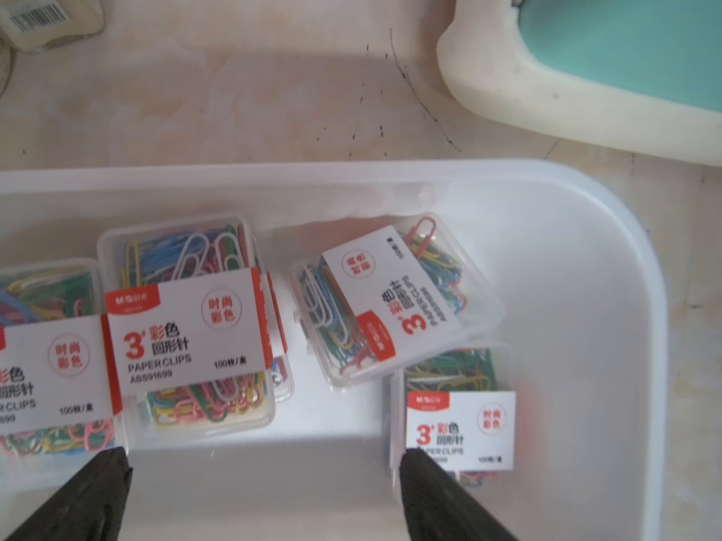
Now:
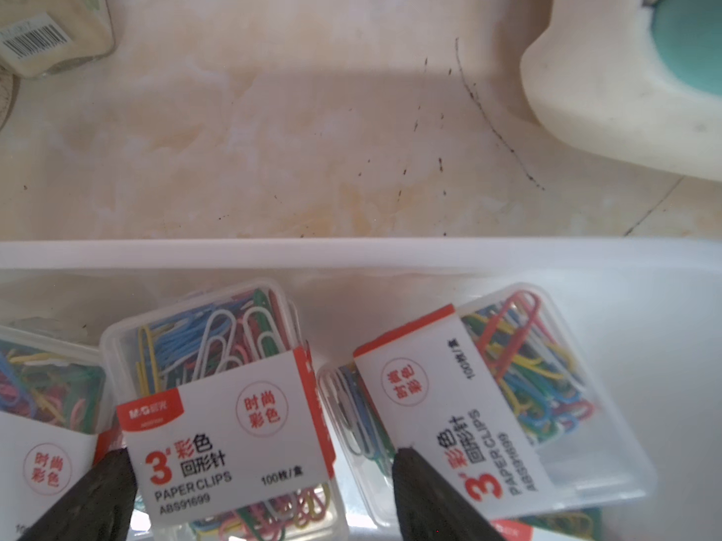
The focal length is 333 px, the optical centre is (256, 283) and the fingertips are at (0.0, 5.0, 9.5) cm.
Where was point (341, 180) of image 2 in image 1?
[303, 144]
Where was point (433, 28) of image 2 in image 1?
[372, 20]
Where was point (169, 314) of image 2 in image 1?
[155, 231]
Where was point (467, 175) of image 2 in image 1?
[402, 140]
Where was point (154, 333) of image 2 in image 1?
[140, 249]
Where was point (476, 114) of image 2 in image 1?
[407, 90]
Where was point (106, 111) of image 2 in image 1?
[98, 84]
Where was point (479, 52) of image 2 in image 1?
[408, 41]
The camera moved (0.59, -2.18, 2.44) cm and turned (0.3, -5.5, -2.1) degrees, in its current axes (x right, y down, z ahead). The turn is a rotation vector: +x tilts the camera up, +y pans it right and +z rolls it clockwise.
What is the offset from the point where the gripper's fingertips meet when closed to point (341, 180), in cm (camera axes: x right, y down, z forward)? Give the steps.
In image 1: (303, 144)
Lens distortion: small, but non-square pixels can throw off triangulation
Estimated depth ≈ 12.9 cm
Right of the camera ≈ 3.3 cm
Down from the camera ≈ -3.7 cm
Offset = (right, down, depth) - fingertips = (3.3, -3.7, 12.9) - (0.0, 5.0, 9.5) = (3.3, -8.7, 3.4) cm
Between the fingers? no
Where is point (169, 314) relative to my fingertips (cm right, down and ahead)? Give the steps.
In image 1: (155, 231)
Lens distortion: small, but non-square pixels can throw off triangulation
Estimated depth ≈ 8.5 cm
Right of the camera = (x - centre x) * depth / focal length = (169 - 256) * 8.5 / 333 = -2.2 cm
Down from the camera = (y - centre y) * depth / focal length = (314 - 283) * 8.5 / 333 = 0.8 cm
Offset = (right, down, depth) - fingertips = (-2.2, 0.8, 8.5) - (0.0, 5.0, 9.5) = (-2.2, -4.2, -1.0) cm
Between the fingers? no
